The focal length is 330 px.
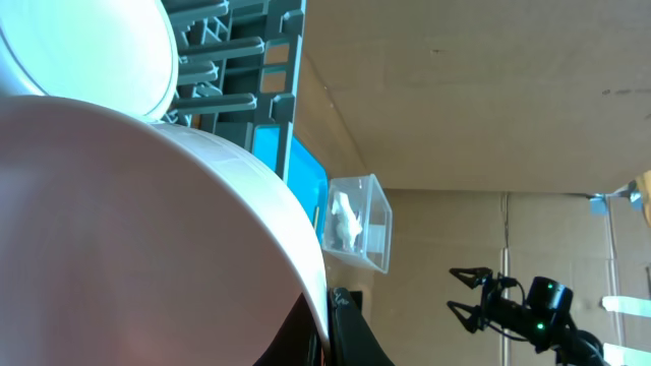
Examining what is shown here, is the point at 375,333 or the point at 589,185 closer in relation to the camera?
the point at 589,185

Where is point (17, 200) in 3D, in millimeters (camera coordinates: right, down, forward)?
(-103, 6, 110)

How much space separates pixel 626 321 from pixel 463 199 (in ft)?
1.938

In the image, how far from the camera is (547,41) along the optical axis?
1.652ft

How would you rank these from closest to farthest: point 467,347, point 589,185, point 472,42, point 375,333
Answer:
1. point 472,42
2. point 589,185
3. point 467,347
4. point 375,333

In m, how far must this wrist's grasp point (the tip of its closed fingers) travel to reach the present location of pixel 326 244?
0.635

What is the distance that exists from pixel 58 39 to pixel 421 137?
0.828 meters

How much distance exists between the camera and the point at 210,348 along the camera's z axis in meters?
0.134

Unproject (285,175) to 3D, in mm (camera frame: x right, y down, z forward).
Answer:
(-39, -8, 316)

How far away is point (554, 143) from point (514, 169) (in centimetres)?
18.7

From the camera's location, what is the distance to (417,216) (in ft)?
4.235

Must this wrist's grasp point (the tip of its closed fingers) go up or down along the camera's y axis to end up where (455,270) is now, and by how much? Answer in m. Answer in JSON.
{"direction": "down", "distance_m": 0.167}

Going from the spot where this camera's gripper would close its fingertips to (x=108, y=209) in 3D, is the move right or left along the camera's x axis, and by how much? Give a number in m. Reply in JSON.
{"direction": "left", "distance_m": 0.080}

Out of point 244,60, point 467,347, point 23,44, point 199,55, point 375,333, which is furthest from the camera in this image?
point 375,333

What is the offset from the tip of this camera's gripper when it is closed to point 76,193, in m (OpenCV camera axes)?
(-0.087, -0.030, 0.020)

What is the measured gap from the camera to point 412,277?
123.5 cm

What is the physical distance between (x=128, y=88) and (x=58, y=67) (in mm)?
32

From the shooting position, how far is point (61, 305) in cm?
12.4

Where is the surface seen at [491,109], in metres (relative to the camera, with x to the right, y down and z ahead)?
(0.354, -0.160, 0.702)

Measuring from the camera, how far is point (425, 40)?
1.782 feet

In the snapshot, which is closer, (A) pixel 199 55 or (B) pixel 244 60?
(A) pixel 199 55

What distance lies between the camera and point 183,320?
135 millimetres

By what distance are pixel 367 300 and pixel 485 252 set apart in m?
0.457

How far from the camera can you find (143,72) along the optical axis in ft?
0.567

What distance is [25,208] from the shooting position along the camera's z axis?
11.1cm

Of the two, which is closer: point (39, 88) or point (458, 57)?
point (39, 88)

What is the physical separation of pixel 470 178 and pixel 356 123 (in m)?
0.492
